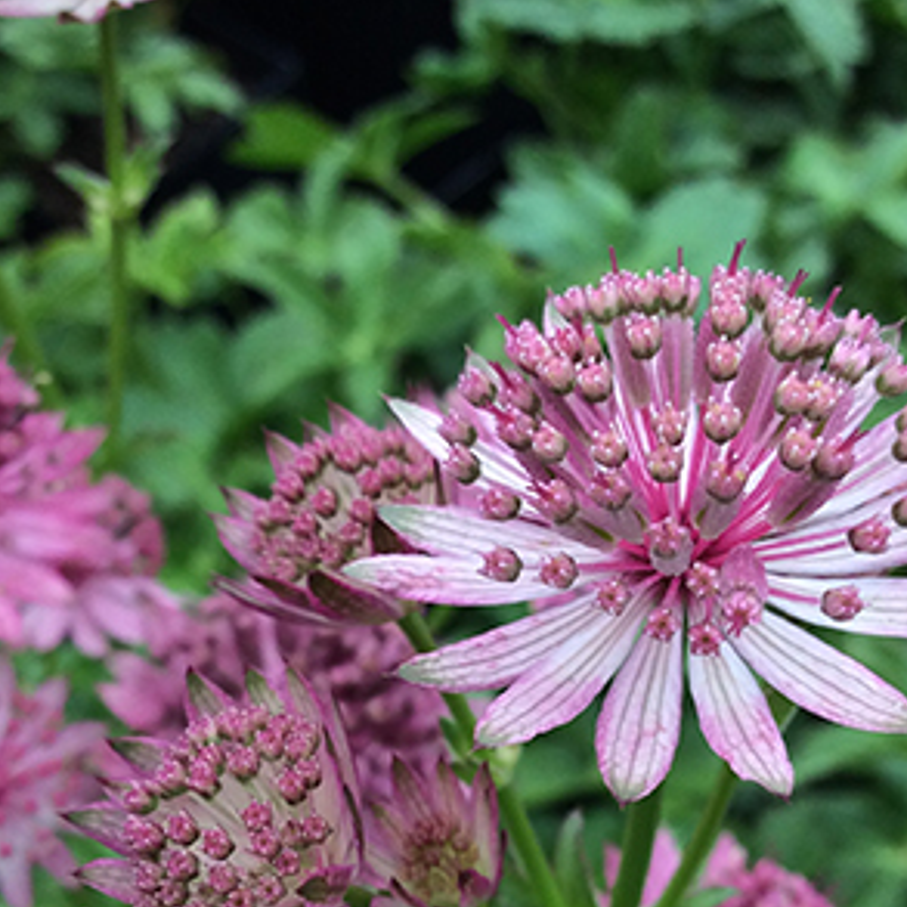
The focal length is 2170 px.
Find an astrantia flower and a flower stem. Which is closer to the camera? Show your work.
Astrantia flower: pixel (691, 521), depth ≈ 12.5 cm
Flower stem: pixel (116, 221), depth ≈ 17.7 cm
Comparison: 12.5 < 17.7
Answer: astrantia flower
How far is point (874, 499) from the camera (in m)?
0.125
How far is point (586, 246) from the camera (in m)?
0.250
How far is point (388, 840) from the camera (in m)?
0.125
